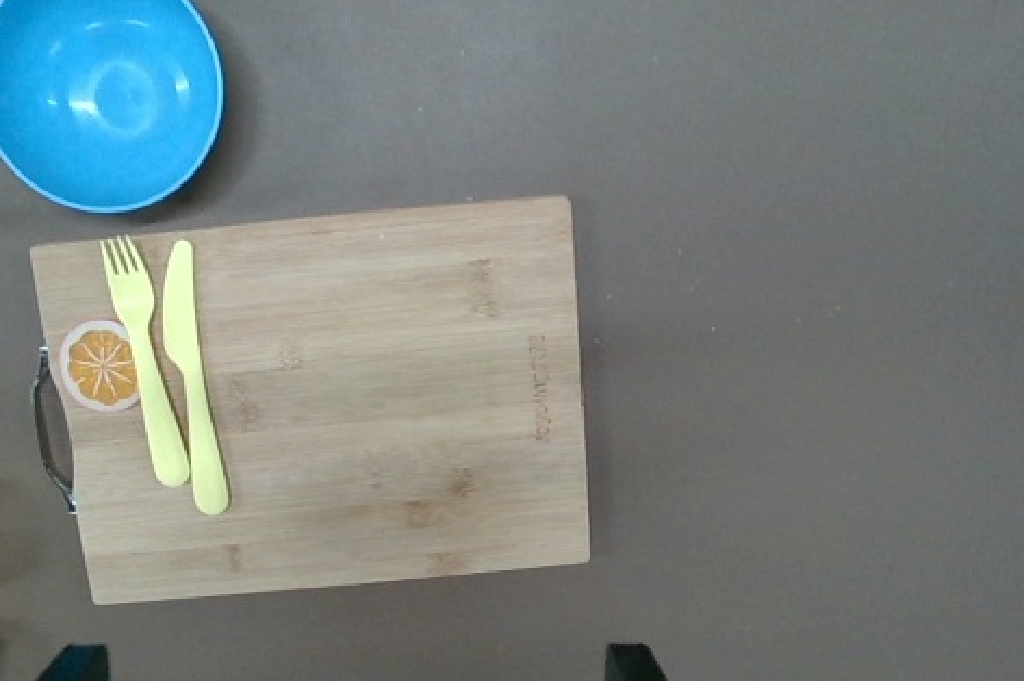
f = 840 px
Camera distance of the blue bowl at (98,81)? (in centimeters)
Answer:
49.0 cm
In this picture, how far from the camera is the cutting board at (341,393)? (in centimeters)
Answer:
52.7 cm
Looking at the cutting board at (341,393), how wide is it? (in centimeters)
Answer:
32.2 cm
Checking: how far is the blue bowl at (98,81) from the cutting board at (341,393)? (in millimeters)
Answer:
234 mm
